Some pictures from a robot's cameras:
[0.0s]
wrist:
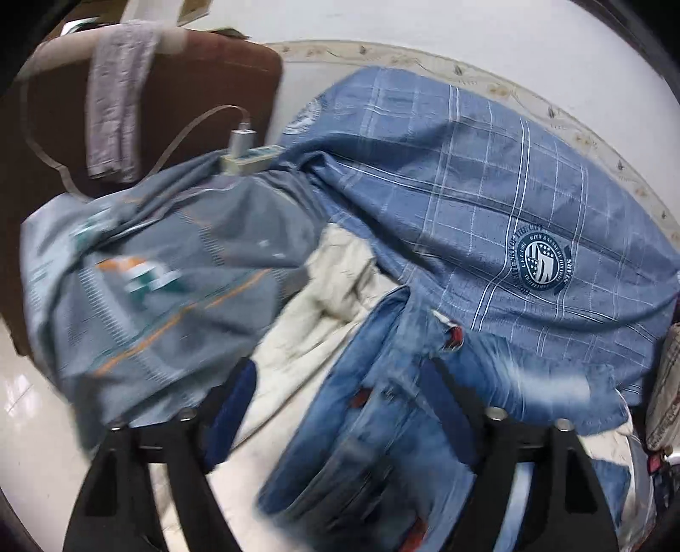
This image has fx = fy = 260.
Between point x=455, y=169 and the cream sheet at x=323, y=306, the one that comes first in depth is the cream sheet at x=323, y=306.
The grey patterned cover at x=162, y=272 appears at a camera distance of 21.8 cm.
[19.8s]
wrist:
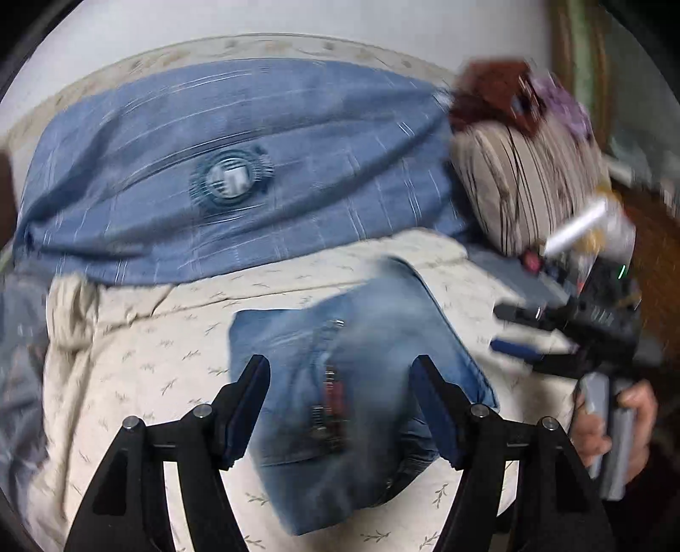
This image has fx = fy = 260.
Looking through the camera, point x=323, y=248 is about 47.3 cm away.
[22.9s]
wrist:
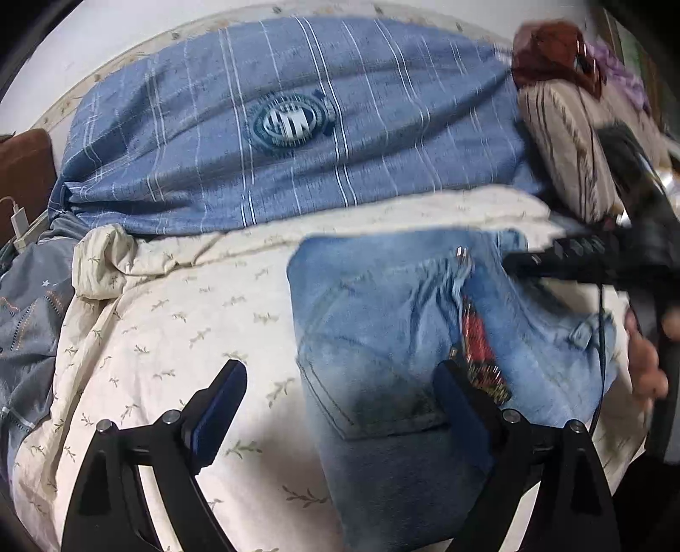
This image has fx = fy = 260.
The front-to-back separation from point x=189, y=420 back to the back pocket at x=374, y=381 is 5.9 cm.
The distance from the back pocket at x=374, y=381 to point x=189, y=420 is 8.9 cm.
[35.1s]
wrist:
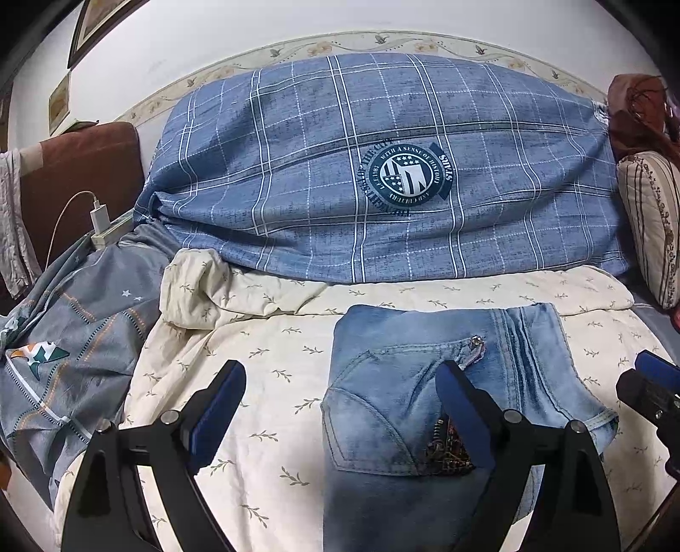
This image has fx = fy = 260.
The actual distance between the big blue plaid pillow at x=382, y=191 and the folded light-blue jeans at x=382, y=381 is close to 29.0 cm.
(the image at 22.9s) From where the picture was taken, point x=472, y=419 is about 7.3 cm away.
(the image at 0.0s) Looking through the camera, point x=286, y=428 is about 23.3 cm away.
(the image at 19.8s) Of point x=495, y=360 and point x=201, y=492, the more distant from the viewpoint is point x=495, y=360.
